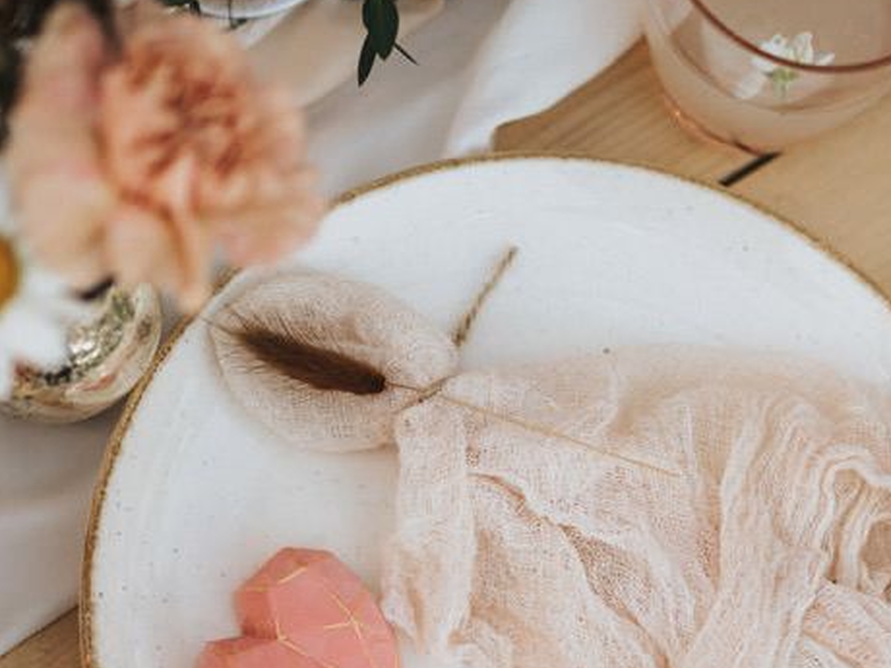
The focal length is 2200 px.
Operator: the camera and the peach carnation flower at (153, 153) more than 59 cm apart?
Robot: No.
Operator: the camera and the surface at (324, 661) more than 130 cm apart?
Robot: No.
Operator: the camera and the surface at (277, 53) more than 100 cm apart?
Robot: No.
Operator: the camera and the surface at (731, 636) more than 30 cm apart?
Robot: Yes.
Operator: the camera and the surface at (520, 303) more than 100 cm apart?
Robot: No.
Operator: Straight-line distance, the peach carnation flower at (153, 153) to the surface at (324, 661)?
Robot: Around 20.7 cm, point to point.
